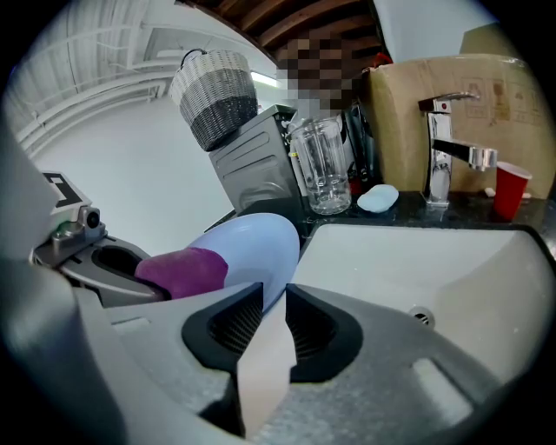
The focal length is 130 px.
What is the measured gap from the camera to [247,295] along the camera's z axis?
0.279 feet

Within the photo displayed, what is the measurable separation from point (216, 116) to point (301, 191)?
48.2 centimetres

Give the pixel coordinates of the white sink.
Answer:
[418,269]

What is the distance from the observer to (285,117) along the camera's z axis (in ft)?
1.373

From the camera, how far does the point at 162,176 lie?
54.44 inches

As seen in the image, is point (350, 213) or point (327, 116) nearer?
point (327, 116)

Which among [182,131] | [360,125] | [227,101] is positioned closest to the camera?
[227,101]

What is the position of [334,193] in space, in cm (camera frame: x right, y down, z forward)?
(10.6, -4.6, 22.3)

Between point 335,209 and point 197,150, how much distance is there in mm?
2248

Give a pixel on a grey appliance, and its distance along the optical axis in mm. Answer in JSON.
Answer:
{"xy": [256, 165], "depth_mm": 551}

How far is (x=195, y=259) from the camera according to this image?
0.371 feet

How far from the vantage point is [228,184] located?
0.753 m

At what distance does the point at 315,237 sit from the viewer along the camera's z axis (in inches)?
8.76

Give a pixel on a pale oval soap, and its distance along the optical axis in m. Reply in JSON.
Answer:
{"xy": [379, 199], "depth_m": 0.195}

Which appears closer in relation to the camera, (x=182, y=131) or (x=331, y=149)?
(x=331, y=149)

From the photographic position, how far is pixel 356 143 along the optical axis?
1.338 m

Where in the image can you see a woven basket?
(214, 95)

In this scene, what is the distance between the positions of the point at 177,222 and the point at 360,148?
256.0 centimetres

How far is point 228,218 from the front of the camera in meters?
2.180

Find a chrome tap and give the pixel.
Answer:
(443, 165)

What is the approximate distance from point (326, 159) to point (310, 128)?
56 mm

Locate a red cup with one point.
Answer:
(506, 188)

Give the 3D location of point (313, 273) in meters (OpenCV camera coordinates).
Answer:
(0.051, 0.074, 0.170)
